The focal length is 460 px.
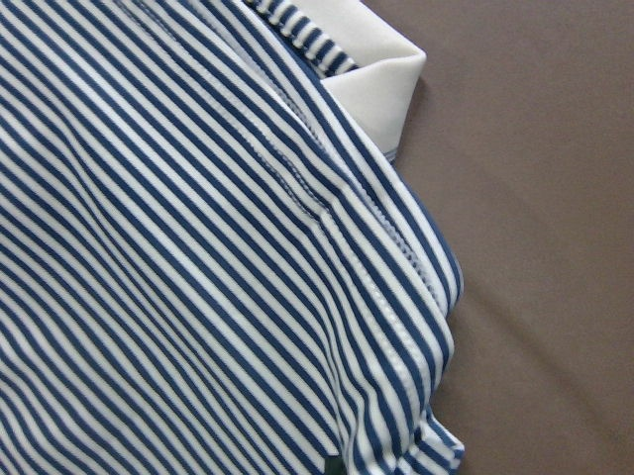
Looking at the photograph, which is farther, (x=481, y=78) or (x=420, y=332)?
(x=481, y=78)

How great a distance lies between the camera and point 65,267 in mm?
182

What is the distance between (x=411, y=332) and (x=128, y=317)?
0.107m

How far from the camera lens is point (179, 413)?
173 mm

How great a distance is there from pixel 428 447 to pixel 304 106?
126mm

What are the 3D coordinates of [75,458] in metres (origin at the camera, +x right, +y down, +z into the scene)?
(-0.093, 0.085, 0.175)

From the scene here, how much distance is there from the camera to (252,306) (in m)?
0.164

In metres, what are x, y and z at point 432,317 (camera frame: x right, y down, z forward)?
(0.037, 0.027, 0.150)

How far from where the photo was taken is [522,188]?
0.174 m

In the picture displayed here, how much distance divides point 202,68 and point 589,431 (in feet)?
0.646

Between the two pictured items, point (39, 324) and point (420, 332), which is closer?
point (420, 332)

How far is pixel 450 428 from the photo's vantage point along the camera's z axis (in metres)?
0.172

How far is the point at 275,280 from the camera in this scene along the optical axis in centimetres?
16.5

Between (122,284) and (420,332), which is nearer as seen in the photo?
(420,332)

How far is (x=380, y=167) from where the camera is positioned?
160mm

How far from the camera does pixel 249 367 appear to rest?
0.161m

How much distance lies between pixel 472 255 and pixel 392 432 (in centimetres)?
7.1

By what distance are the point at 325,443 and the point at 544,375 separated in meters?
0.085

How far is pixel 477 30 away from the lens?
0.584 feet

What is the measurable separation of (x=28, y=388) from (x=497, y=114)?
0.211 meters

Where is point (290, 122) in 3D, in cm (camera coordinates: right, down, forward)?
(-1.0, -4.1, 16.3)
